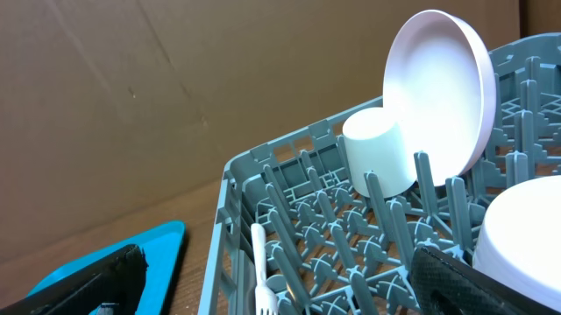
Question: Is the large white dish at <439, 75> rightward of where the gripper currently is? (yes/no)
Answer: Yes

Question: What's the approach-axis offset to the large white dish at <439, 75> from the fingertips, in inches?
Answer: Approx. 9.4 in.

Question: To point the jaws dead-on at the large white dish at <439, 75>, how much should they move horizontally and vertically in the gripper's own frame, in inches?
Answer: Move 6.7 in to the right and 0.9 in up.

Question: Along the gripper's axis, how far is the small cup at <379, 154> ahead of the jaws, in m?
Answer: Approx. 0.198 m.

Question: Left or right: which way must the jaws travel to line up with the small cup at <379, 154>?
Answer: My answer: right.

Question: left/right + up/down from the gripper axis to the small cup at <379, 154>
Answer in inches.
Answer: Aligning the claw with the small cup at <379, 154> in the gripper's frame takes 4.1 in to the right and 2.0 in down.

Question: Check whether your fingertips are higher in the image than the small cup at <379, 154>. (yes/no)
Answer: No.

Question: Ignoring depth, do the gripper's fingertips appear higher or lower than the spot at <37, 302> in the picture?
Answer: In the picture, the gripper's fingertips appear higher than the spot at <37, 302>.

